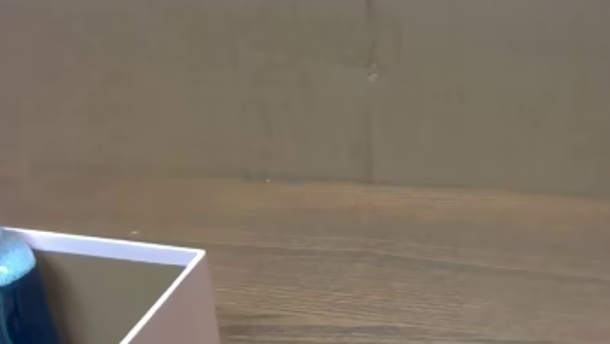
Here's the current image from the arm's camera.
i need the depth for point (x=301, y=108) About 0.625 m.
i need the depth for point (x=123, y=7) About 0.632 m.
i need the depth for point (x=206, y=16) About 0.613 m.
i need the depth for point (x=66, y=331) About 0.370 m.
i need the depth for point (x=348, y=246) About 0.513 m.
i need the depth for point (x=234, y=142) About 0.662 m.
